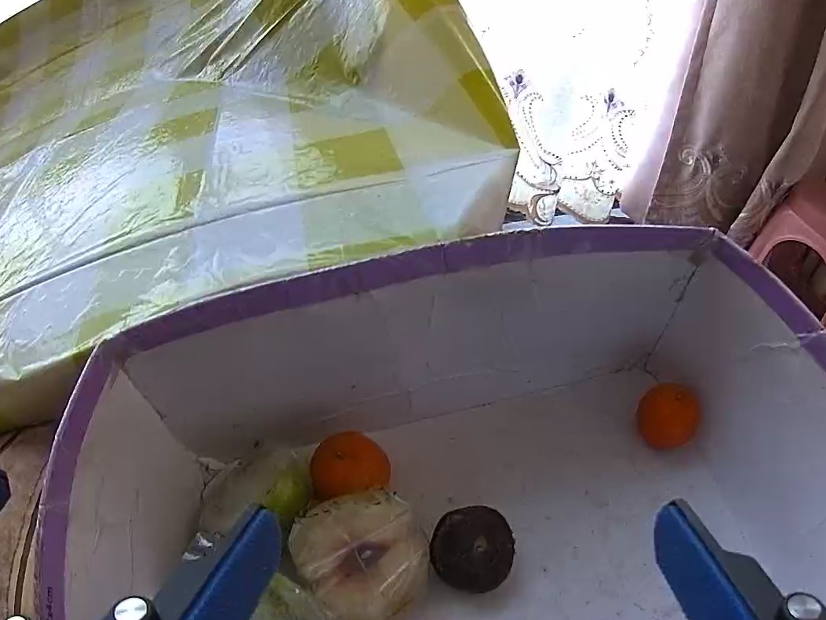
(1) Listing the small orange fruit at pixel (x=668, y=414) and the dark wrinkled fruit at pixel (x=472, y=541) by position from left to right, someone accidentally reversed the order. Which ended up last, the small orange fruit at pixel (x=668, y=414) or the dark wrinkled fruit at pixel (x=472, y=541)?
(1) the small orange fruit
(2) the dark wrinkled fruit
Solution: 2
(2) If the image is read out row by row starting from the top, is the dark wrinkled fruit at pixel (x=472, y=541) reached after the small orange fruit at pixel (x=668, y=414)?
(1) no
(2) yes
Solution: 2
(3) To slide the dark wrinkled fruit at pixel (x=472, y=541) until it touches the small orange fruit at pixel (x=668, y=414), which way, right or left, must the dark wrinkled fruit at pixel (x=472, y=541) be pushed as seen in the image?
(1) right
(2) left
Solution: 1
